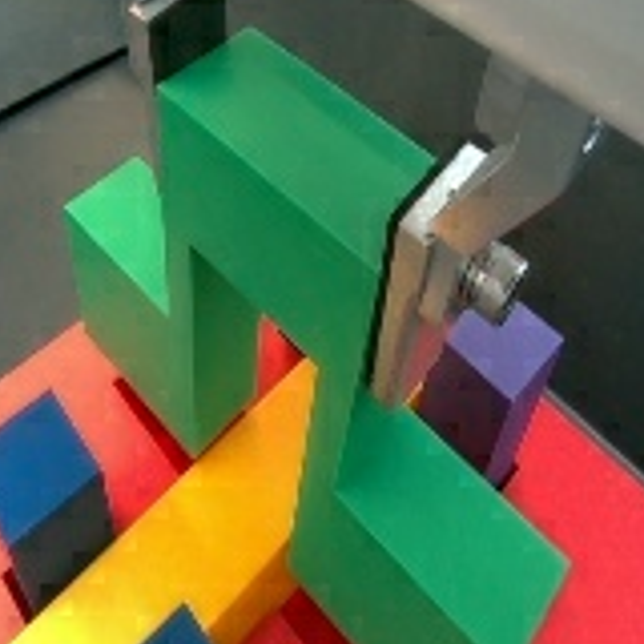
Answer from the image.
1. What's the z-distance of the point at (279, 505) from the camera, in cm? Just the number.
20.2
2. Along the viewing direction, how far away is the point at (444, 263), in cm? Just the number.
10.2
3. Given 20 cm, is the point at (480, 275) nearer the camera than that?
yes
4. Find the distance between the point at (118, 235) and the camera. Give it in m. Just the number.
0.184
